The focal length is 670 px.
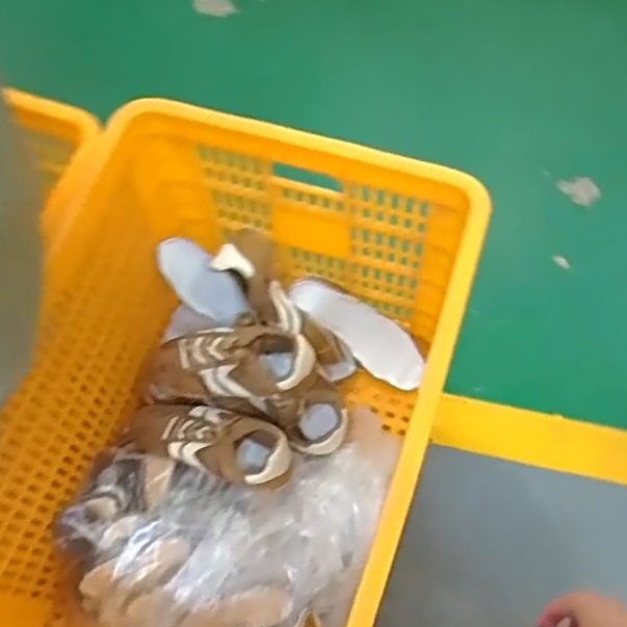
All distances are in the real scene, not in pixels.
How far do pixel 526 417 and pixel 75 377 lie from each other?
2.998 feet

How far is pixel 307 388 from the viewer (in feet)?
2.94

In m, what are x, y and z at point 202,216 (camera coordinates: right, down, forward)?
(-0.147, -0.126, 0.919)

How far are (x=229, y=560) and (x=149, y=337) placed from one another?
0.33m

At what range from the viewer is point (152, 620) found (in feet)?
2.58

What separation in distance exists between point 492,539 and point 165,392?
2.200 feet

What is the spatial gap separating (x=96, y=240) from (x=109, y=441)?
0.915 ft

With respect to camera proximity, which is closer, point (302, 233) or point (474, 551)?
point (302, 233)

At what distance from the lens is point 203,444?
0.85m

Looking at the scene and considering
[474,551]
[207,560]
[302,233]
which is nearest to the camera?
[207,560]

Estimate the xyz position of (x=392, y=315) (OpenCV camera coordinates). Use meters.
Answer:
(0.115, 0.004, 0.977)

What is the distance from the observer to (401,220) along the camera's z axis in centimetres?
78.1

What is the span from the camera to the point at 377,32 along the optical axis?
2.43 meters

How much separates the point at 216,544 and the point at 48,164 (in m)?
0.50

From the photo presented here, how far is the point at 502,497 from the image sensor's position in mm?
1214

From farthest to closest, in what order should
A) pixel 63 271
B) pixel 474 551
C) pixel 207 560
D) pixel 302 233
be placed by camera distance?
pixel 474 551 > pixel 302 233 > pixel 207 560 > pixel 63 271

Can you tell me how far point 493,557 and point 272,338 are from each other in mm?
632

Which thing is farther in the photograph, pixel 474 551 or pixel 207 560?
pixel 474 551

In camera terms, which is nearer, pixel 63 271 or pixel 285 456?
pixel 63 271

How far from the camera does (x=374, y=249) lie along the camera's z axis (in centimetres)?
85.4

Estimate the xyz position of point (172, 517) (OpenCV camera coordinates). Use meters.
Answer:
(-0.176, 0.255, 0.835)

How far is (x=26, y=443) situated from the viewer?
2.369 ft

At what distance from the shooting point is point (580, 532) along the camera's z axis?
1216 mm
